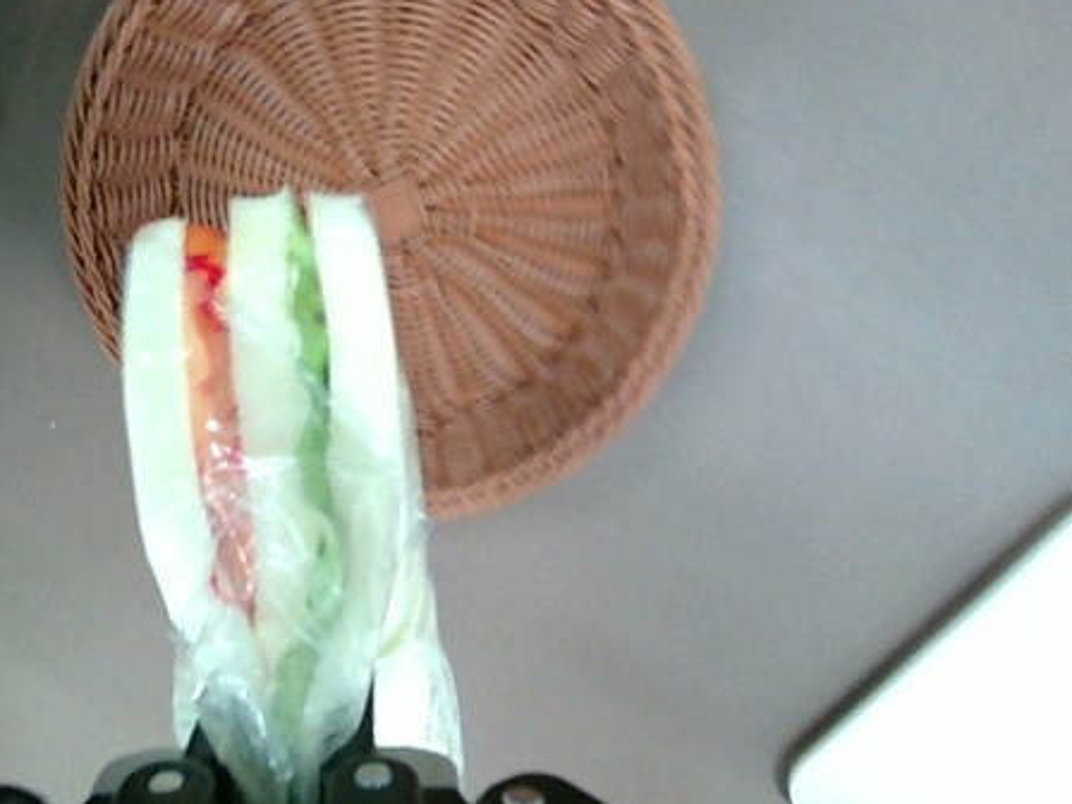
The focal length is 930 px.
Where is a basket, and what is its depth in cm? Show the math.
Position in the image: (400, 29)
Endpoints: (105, 14), (697, 308)
Size in pixels = sqrt((697 - 105)**2 + (308 - 14)**2) = 661 px
Physical size ~ 28.7 cm
Distance = focal length * physical size / size in pixels = 930 * 28.7 / 661 = 40.4 cm
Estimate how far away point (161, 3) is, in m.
0.398
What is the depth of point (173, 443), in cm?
14.1
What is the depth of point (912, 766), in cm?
54.6
